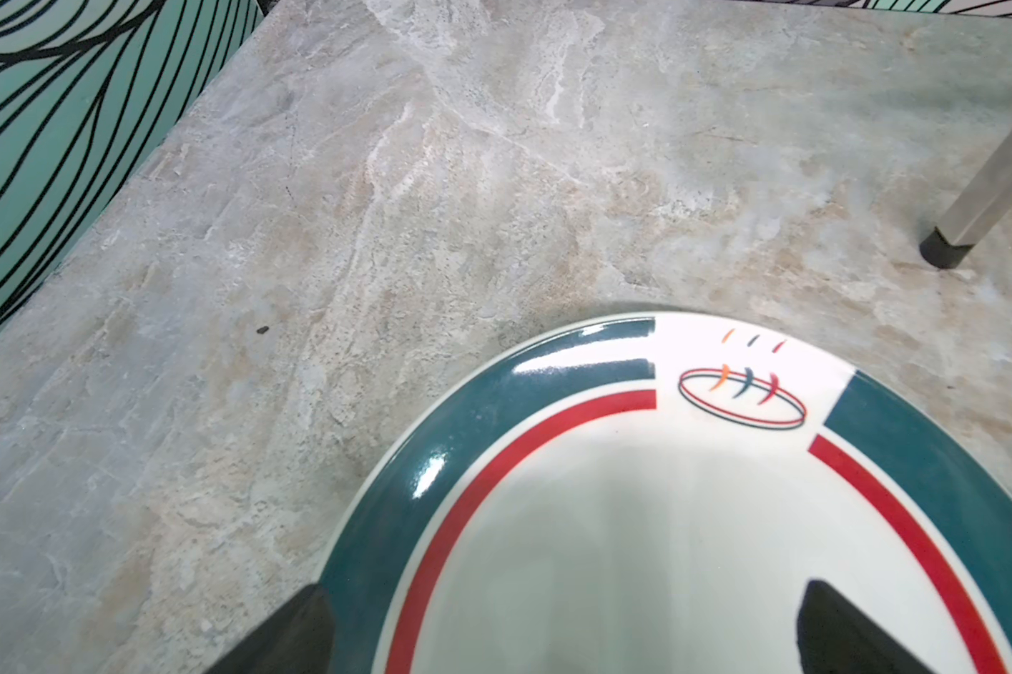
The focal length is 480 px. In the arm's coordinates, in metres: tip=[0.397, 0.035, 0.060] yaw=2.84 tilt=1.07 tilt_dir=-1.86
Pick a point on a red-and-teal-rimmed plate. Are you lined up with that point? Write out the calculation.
Red-and-teal-rimmed plate: pixel (586, 538)
Going straight down, the gripper lands at: (567, 625)
Gap right in the picture: about 0.006 m
Gap up in the picture: about 0.021 m
Picture right, in the arm's axes = (cos(yaw), sin(yaw)) = (cos(2.84), sin(2.84)) = (-0.955, 0.297)
Picture up, in the arm's axes = (-sin(yaw), cos(yaw)) = (-0.297, -0.955)
Move = gap right * picture right + gap up * picture up = 0.006 * (-0.955, 0.297) + 0.021 * (-0.297, -0.955) = (-0.012, -0.018) m
Goal = tip + move = (0.397, 0.035) + (-0.012, -0.018) = (0.385, 0.017) m
Distance to move = sqrt((-0.012)^2 + (-0.018)^2) = 0.022 m
Lined up (within 0.02 m)? 0.022 >= 0.02, so no
